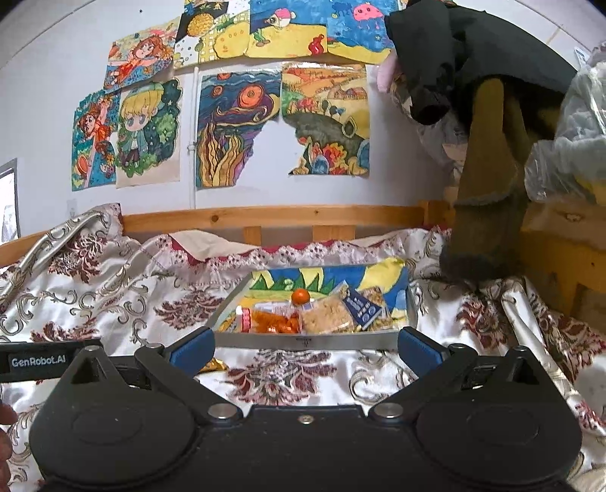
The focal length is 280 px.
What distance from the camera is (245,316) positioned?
426 millimetres

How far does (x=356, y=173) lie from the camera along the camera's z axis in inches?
31.60

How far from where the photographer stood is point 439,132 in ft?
1.770

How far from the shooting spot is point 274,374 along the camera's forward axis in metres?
0.340

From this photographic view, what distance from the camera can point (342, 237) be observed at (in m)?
0.779

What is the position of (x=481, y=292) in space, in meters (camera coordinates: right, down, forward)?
(0.310, 0.055, 0.432)

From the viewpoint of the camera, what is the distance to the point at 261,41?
67.9 cm

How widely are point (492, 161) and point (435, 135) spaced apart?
0.254 m

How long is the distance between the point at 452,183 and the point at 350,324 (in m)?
0.578

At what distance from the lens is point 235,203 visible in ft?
2.687

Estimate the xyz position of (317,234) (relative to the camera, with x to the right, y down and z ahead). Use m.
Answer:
(0.031, -0.075, 0.777)

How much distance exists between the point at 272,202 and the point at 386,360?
0.593 meters

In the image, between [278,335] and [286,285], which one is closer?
[278,335]

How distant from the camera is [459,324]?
0.372 metres

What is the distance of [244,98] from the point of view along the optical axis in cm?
73.9

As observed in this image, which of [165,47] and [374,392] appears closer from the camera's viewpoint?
[374,392]

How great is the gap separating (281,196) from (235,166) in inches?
6.58

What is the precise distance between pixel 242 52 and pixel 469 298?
2.924 ft

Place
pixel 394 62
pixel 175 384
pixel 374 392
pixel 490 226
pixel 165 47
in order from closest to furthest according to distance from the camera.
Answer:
pixel 175 384, pixel 374 392, pixel 490 226, pixel 394 62, pixel 165 47

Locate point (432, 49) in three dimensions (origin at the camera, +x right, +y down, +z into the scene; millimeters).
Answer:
(227, -381, 365)

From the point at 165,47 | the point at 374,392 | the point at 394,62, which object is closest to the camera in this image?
the point at 374,392

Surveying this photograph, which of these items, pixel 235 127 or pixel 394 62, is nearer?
pixel 394 62

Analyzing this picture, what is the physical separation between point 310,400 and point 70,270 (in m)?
0.604
